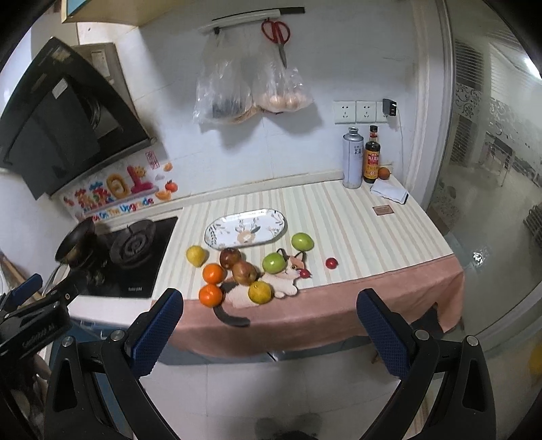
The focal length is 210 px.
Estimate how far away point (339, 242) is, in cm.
62.8
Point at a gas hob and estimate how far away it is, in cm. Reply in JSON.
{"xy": [130, 252], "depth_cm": 72.7}
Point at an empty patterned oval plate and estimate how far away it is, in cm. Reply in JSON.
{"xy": [246, 228], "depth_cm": 73.4}
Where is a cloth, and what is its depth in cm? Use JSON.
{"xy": [388, 193], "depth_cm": 72.8}
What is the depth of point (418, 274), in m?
0.485
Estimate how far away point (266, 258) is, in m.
0.581
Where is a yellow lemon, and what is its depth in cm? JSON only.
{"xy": [196, 256], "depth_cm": 62.7}
